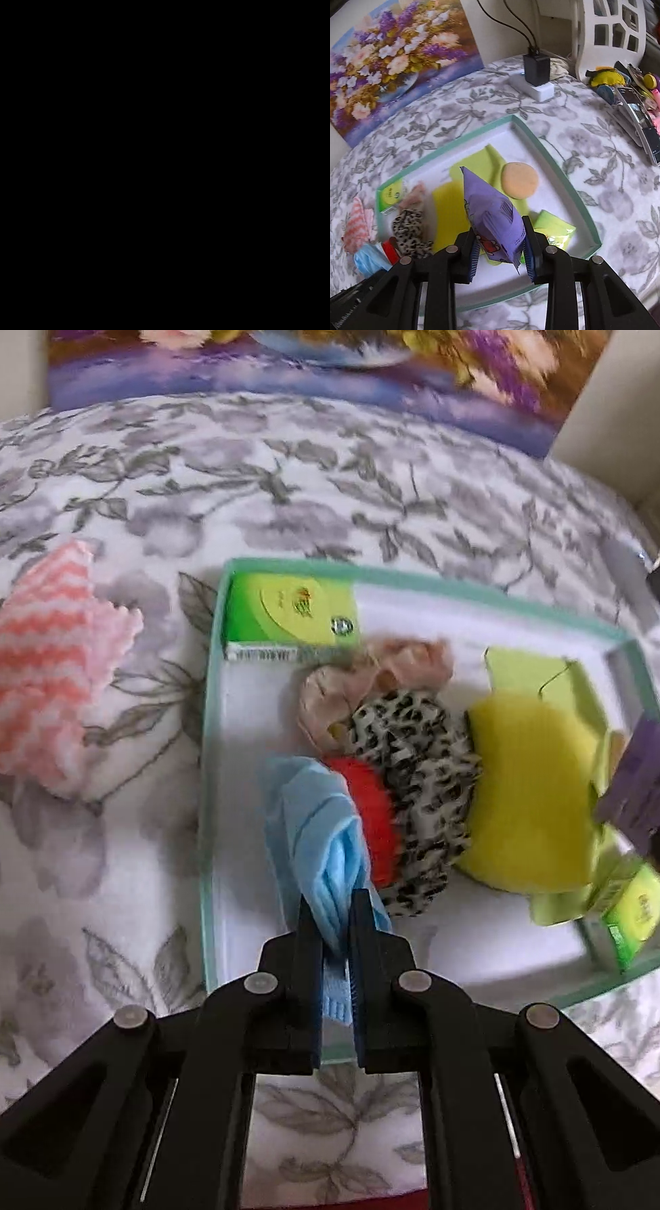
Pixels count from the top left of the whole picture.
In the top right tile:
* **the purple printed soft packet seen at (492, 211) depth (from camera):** 0.08 m
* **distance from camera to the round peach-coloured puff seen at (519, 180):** 0.19 m
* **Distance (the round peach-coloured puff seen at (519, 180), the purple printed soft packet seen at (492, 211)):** 0.11 m
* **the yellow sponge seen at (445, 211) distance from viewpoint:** 0.18 m
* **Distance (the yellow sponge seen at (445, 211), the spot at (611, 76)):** 0.44 m
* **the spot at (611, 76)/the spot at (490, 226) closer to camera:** the spot at (490, 226)
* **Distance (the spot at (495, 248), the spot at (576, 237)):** 0.13 m
